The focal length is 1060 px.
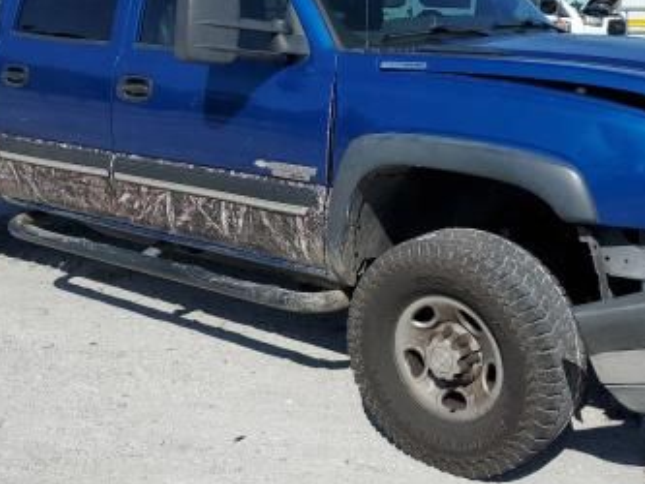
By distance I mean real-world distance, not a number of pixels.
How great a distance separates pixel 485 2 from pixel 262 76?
3.85 feet

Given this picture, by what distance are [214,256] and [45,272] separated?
1.90 metres

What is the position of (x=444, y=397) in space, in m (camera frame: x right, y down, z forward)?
(0.43, 0.54, 3.75)

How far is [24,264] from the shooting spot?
643cm

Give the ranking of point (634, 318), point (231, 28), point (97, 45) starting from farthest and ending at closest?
point (97, 45), point (231, 28), point (634, 318)

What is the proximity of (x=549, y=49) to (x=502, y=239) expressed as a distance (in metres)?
0.77

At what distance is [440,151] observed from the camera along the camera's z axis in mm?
3549

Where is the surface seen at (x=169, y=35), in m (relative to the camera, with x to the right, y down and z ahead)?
(-0.66, -0.90, 4.54)

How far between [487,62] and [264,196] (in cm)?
109

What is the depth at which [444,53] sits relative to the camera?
12.4 feet

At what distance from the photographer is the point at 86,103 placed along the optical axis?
479cm

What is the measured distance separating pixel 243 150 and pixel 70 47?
4.03ft

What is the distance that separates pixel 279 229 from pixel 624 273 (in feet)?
4.60

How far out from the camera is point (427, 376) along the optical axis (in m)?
3.77

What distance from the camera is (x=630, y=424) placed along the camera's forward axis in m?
4.19

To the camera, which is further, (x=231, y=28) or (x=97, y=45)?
(x=97, y=45)

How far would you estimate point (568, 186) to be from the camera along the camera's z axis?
10.7 ft

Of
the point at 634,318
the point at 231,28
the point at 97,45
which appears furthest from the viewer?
the point at 97,45

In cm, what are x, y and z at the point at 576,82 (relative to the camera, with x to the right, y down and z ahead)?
(81, -51, 334)

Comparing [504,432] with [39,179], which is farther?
[39,179]

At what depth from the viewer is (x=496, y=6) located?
4665mm

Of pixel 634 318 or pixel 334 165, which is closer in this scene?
pixel 634 318

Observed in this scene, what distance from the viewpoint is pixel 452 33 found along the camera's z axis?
14.0 ft
